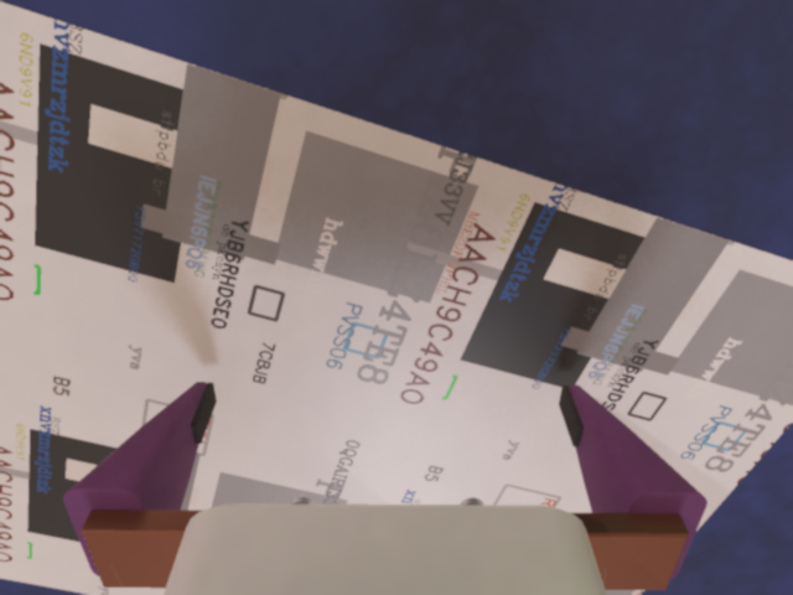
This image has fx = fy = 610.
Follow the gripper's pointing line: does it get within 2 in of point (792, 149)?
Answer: no
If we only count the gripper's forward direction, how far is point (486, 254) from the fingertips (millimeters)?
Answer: Estimated 8 mm.
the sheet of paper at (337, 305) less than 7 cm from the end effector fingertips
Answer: yes
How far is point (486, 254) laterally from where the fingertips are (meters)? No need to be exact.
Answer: 0.03 m right or so.
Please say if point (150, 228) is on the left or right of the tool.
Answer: Left, as far as I can tell.
